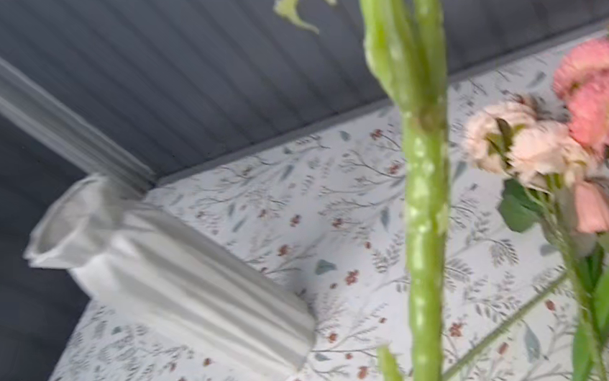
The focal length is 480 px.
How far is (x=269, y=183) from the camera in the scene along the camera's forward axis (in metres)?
0.732

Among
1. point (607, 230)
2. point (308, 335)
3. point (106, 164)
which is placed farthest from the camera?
point (106, 164)

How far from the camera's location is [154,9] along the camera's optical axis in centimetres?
70.1

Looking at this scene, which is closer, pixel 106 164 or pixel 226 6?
pixel 226 6

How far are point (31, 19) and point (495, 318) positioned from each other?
0.729 m

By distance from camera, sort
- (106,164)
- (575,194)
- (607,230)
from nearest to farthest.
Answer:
(607,230), (575,194), (106,164)

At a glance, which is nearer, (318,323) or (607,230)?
(607,230)

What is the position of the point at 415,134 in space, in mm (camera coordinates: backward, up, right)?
(-68, 8, 16)

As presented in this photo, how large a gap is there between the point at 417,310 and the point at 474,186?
1.425ft

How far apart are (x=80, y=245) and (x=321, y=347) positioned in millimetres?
231

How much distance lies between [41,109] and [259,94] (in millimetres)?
374

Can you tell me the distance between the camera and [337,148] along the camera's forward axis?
2.209 ft

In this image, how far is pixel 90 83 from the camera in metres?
0.857

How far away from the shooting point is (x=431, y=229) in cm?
7.1

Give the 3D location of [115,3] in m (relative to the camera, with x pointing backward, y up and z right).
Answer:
(-0.713, 0.231, -0.234)

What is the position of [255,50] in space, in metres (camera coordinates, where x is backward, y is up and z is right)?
(-0.703, 0.182, -0.059)

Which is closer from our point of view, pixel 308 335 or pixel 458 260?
pixel 458 260

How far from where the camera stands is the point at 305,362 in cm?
50.4

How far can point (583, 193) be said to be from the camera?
0.355m

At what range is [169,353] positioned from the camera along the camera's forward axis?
659mm

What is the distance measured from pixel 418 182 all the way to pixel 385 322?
0.416 meters

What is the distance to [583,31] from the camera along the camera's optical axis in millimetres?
491

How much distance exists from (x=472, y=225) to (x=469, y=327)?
98 mm
